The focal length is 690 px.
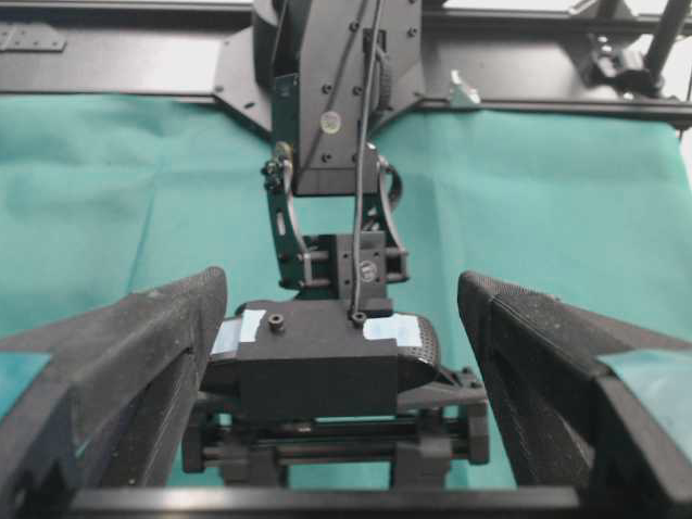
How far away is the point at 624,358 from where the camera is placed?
0.332 feet

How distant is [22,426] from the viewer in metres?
0.087

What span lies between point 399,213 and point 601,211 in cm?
17.2

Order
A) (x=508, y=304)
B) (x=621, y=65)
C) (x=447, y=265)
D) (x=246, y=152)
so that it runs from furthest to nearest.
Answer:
(x=621, y=65) > (x=246, y=152) > (x=447, y=265) > (x=508, y=304)

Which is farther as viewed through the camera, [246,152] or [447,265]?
[246,152]

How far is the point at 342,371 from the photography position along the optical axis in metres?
0.244

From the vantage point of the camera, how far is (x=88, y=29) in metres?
0.736

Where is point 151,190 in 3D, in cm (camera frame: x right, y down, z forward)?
(-16.4, -5.8, 57.9)

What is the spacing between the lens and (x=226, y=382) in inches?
10.00

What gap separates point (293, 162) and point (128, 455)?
0.650 feet

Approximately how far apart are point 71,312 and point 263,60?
0.278 metres

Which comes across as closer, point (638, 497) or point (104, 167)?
point (638, 497)

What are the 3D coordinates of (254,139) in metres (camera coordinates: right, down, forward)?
(-0.082, -0.108, 0.620)

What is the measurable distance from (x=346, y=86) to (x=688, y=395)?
0.237m

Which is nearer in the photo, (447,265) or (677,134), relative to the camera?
(447,265)

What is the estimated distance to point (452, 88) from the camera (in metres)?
0.641

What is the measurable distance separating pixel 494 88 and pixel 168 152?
32.6 centimetres

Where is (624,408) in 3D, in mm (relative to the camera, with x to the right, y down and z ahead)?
(36, 19, 90)

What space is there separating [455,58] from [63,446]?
0.693 m

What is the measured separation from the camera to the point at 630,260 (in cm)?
55.6

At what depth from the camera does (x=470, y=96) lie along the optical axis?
0.642m

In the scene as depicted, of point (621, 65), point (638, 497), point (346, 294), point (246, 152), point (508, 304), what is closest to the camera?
point (638, 497)

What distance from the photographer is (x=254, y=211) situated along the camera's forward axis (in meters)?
0.569
